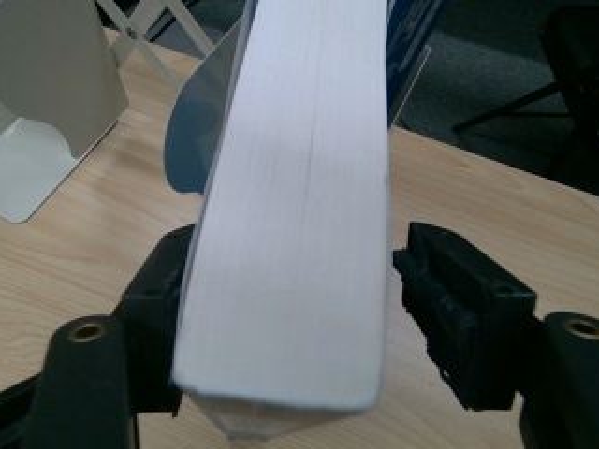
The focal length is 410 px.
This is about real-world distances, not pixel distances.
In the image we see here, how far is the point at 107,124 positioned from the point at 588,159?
144.0cm

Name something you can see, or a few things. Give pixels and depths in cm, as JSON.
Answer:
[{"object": "page block", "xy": [298, 188], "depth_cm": 8.0}]

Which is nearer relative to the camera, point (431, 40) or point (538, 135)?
point (538, 135)

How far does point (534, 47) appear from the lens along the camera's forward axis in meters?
1.54

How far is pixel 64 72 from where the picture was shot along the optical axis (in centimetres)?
27.7

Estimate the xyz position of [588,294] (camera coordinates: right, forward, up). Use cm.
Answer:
(23.1, 34.0, -5.6)

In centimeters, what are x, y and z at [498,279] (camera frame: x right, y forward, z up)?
(3.6, 7.5, -1.0)

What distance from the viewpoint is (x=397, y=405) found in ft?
0.93

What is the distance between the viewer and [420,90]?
4.532 feet

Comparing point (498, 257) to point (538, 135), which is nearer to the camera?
point (498, 257)

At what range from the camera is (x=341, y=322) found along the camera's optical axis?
0.221 feet

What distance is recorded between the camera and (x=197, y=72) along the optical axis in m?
0.21

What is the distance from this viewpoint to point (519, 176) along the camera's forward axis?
0.40 meters

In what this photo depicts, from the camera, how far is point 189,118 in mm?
217

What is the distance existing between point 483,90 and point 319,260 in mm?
1537

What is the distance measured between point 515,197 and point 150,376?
1.270 feet

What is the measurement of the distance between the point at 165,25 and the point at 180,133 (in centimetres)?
142.8

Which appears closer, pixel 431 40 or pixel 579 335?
pixel 579 335
